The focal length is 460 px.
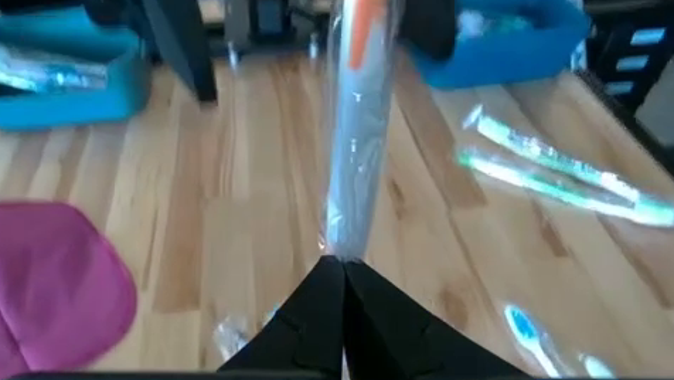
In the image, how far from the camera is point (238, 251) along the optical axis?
15.39 inches

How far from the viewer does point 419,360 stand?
6.2cm

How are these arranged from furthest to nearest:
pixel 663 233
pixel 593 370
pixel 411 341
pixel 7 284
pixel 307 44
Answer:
1. pixel 307 44
2. pixel 663 233
3. pixel 7 284
4. pixel 593 370
5. pixel 411 341

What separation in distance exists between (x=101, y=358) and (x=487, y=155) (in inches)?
15.43

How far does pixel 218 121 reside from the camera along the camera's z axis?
517mm

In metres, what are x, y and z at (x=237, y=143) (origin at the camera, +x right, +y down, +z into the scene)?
(-0.108, -0.049, 0.490)

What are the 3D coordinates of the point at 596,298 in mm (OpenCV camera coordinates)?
(200, 84, 367)

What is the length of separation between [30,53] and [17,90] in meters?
0.071

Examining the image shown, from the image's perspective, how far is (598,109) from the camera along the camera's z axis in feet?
1.771

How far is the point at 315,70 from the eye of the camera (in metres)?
0.592

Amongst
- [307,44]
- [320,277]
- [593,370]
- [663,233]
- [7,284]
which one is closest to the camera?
[320,277]

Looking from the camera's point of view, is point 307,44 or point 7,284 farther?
point 307,44

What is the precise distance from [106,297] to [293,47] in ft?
1.317

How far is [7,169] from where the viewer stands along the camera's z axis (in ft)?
1.495

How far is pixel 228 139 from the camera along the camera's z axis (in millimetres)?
495

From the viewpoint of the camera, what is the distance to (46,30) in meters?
0.532

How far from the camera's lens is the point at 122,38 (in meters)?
0.550

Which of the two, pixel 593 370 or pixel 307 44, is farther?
pixel 307 44

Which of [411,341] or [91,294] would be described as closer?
[411,341]

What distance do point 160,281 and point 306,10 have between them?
427mm

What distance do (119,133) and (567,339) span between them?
0.474 metres

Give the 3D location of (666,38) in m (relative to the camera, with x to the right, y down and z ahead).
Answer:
(0.469, -0.215, 0.700)

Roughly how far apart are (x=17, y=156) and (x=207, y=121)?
0.685ft
